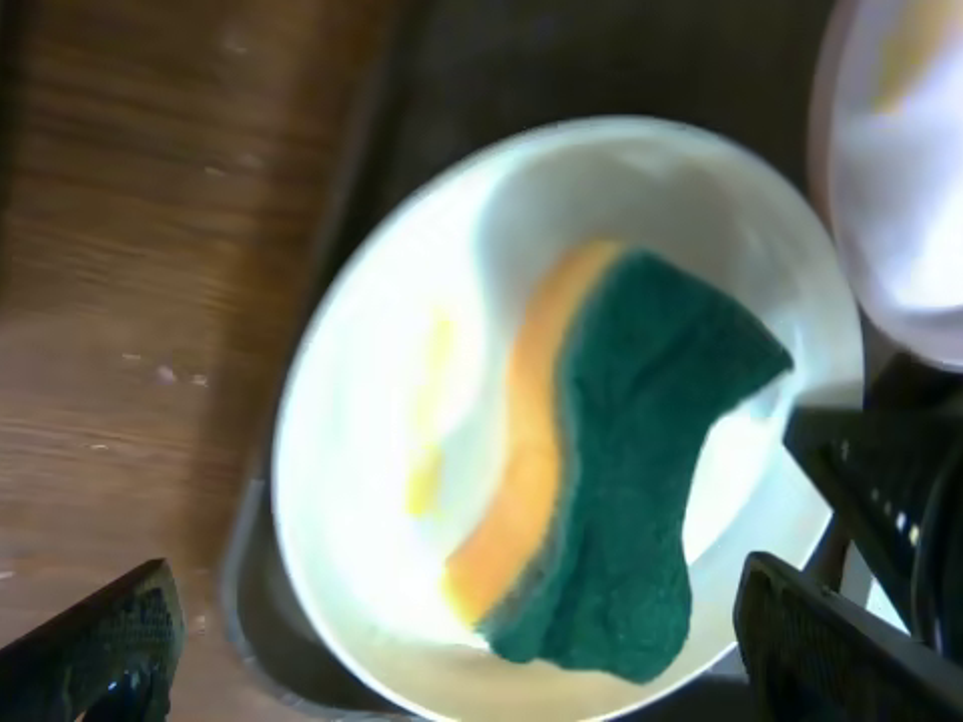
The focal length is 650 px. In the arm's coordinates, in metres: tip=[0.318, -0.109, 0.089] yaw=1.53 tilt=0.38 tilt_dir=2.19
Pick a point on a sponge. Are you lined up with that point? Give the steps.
Sponge: pixel (643, 353)
Spot straight below the gripper: (360, 414)
Gap right in the image ≈ 0.069 m
Gap up in the image ≈ 0.019 m
Image right, in the arm's axes = (cos(yaw), sin(yaw)) = (cos(1.53), sin(1.53)) = (0.041, 0.999)
Image up, in the arm's axes = (-sin(yaw), cos(yaw)) = (-0.999, 0.041)
Move = gap right · image right + gap up · image up = 0.069 · (0.041, 0.999) + 0.019 · (-0.999, 0.041) = (-0.016, 0.070) m
Target = tip + move = (0.318, -0.109) + (-0.016, 0.070) = (0.302, -0.039) m
Distance to move = √((-0.016)² + 0.070²) = 0.072 m
Lined up (within 0.02 m)? 0.072 ≥ 0.02, so no
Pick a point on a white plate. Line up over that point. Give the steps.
White plate: pixel (643, 181)
Spot straight below the gripper: (360, 414)
Gap right in the image ≈ 0.086 m
Gap up in the image ≈ 0.064 m
Image right, in the arm's axes = (cos(yaw), sin(yaw)) = (cos(1.53), sin(1.53)) = (0.041, 0.999)
Image up, in the arm's axes = (-sin(yaw), cos(yaw)) = (-0.999, 0.041)
Move = gap right · image right + gap up · image up = 0.086 · (0.041, 0.999) + 0.064 · (-0.999, 0.041) = (-0.060, 0.089) m
Target = tip + move = (0.318, -0.109) + (-0.060, 0.089) = (0.258, -0.020) m
Distance to move = √((-0.060)² + 0.089²) = 0.107 m
Already lined up (within 0.02 m)? 0.107 ≥ 0.02, so no
